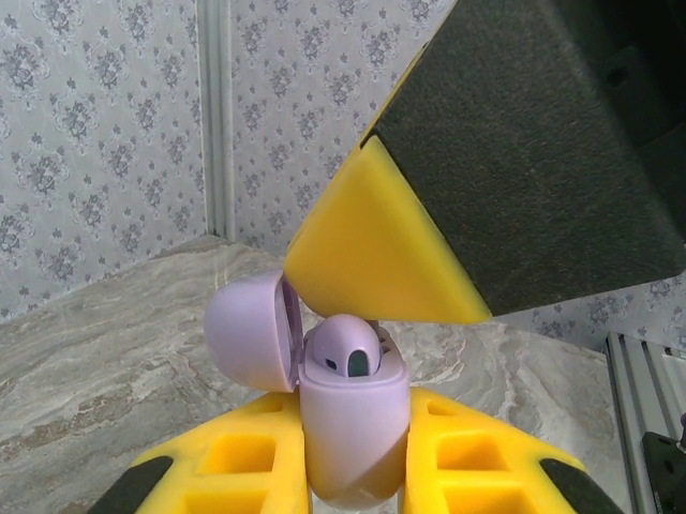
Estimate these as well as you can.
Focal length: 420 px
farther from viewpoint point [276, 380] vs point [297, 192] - point [297, 192]
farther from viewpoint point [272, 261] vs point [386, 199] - point [272, 261]
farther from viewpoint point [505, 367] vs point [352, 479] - point [505, 367]
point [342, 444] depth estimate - 7.0 cm
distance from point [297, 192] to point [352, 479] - 76.1 cm
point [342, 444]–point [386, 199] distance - 4.2 cm
